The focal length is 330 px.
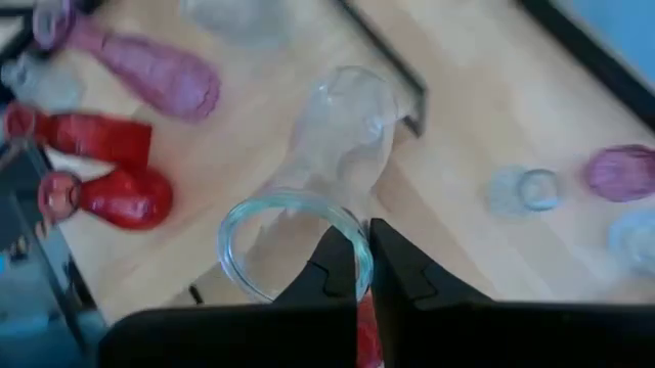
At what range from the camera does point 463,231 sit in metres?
0.412

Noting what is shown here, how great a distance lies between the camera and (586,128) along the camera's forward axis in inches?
15.18

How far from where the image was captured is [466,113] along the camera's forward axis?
42.5cm

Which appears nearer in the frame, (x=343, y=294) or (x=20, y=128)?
(x=343, y=294)

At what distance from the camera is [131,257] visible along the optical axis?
0.366 metres

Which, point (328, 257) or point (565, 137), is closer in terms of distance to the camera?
point (328, 257)

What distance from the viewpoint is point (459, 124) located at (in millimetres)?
426

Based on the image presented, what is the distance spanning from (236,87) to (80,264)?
278 mm

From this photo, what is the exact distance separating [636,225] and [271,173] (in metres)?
0.397

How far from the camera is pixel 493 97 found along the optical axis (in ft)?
1.370

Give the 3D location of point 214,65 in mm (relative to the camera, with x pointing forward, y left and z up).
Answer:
(362, 123, 127)

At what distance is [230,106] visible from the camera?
1.151 ft

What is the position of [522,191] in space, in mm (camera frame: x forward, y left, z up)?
(398, -236, -12)

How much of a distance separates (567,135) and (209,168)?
415 mm

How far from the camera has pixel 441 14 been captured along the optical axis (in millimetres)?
446

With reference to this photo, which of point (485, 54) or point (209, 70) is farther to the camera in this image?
point (485, 54)

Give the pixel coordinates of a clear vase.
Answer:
(338, 133)

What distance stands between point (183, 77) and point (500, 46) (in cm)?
38.2
